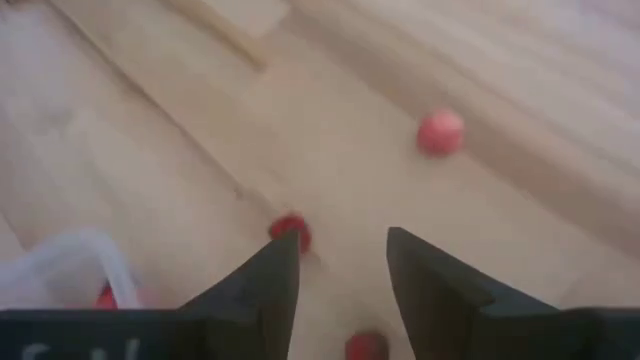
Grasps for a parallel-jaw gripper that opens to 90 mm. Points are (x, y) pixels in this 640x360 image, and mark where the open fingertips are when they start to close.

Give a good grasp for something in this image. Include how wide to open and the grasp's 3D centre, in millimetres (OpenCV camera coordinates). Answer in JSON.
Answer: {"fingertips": [[86, 343], [159, 249]], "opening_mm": 68, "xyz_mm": [-121, 71, 202]}

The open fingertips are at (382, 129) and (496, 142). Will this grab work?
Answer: Yes

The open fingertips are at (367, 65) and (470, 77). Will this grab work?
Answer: No

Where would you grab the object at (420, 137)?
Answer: [[433, 108], [441, 168]]

